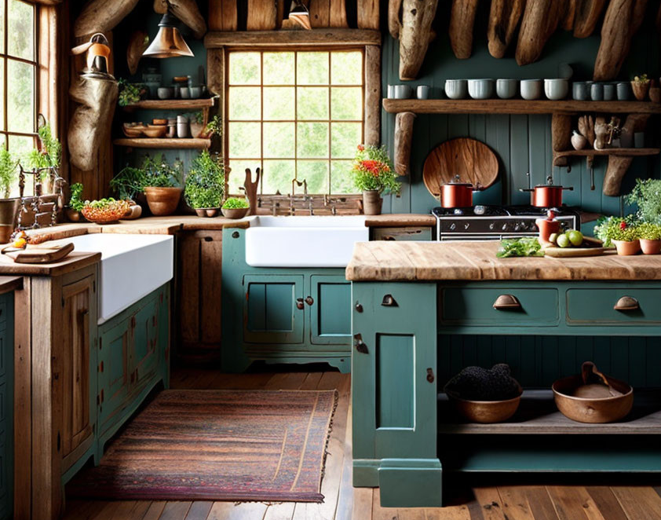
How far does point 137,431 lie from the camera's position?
3483 mm

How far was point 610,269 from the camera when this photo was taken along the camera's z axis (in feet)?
8.41

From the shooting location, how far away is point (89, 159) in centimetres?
501

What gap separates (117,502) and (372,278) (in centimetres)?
127

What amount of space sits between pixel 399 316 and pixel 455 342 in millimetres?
770

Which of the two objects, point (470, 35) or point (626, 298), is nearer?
point (626, 298)

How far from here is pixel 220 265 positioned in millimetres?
4798

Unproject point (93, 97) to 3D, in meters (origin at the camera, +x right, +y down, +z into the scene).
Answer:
(-1.60, -1.10, 4.92)

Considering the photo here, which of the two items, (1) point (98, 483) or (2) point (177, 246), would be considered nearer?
(1) point (98, 483)

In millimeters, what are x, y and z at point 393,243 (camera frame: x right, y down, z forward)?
(301, -81, 3446)

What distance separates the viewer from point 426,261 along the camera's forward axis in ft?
8.91

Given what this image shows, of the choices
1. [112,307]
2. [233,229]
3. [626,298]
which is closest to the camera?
[626,298]

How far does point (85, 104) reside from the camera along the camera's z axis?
496 cm

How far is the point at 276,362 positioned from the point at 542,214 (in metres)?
2.12

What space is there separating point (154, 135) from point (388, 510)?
149 inches

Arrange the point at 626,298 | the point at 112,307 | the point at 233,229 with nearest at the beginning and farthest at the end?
the point at 626,298 → the point at 112,307 → the point at 233,229

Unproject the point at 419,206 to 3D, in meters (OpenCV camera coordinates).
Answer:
(0.70, -0.42, 5.69)

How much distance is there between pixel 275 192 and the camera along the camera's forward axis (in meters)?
5.75

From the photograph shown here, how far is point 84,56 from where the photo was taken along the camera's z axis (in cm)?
506

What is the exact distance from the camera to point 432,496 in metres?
2.66

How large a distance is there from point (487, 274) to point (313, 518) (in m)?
1.07

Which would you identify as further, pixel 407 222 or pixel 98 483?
pixel 407 222

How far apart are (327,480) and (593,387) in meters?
1.13
